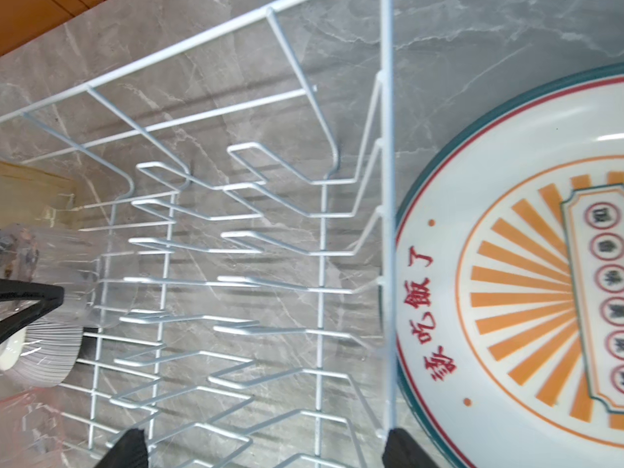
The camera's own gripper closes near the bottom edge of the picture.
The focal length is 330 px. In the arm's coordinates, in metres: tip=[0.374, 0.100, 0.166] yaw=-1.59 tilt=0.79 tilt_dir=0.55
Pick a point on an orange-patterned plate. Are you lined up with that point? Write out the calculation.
Orange-patterned plate: pixel (577, 303)
Where the gripper would land if lowered vertically: (374, 371)
Offset right in the image ≈ 0.104 m
Offset up in the image ≈ 0.040 m
Image right, in the arm's axes = (cos(yaw), sin(yaw)) = (cos(-1.59), sin(-1.59)) = (-0.019, -1.000)
Image up, in the arm's axes = (-sin(yaw), cos(yaw)) = (1.000, -0.019)
Move = offset right × image right + offset up × image up = 0.104 × (-0.019, -1.000) + 0.040 × (1.000, -0.019) = (0.038, -0.105) m
Goal = tip + move = (0.374, 0.100) + (0.038, -0.105) = (0.412, -0.005) m
Length of the move = √(0.038² + (-0.105)²) = 0.112 m
Lined up (within 0.02 m)? 0.112 ≥ 0.02, so no
